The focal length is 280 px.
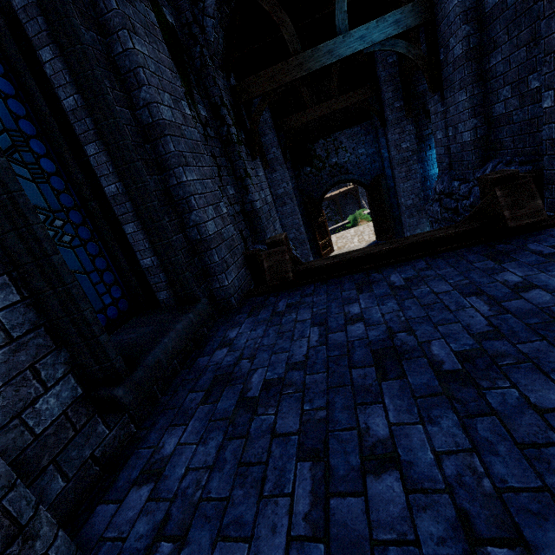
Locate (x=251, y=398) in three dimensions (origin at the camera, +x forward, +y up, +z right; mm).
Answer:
(2254, -983, -208)

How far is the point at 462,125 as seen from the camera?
17.9 feet

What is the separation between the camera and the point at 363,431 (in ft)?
5.49

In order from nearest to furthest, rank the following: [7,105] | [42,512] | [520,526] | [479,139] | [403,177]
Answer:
[520,526] < [42,512] < [7,105] < [479,139] < [403,177]

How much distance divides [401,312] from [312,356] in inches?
39.3

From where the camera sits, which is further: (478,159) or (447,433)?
(478,159)

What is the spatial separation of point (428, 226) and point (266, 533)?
13.2m

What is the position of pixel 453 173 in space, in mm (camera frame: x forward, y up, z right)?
(6297, 2351, 4004)

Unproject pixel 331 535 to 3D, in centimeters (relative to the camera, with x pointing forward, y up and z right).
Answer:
(125, -116, 24)

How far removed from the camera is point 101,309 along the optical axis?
279 cm

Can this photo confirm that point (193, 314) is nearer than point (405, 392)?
No

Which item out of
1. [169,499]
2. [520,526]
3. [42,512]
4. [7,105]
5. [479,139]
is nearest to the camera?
[520,526]

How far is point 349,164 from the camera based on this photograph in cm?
1452

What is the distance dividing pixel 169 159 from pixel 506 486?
406 cm

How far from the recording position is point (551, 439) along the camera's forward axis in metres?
1.33

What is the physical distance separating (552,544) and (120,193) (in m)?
3.60

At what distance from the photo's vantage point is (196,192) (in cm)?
373

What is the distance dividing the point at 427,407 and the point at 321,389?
2.34ft

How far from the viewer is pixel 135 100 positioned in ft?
10.8

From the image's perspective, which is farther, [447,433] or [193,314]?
[193,314]

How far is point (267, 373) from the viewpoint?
2498mm

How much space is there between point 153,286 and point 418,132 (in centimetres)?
1205

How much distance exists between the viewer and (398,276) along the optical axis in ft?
11.5
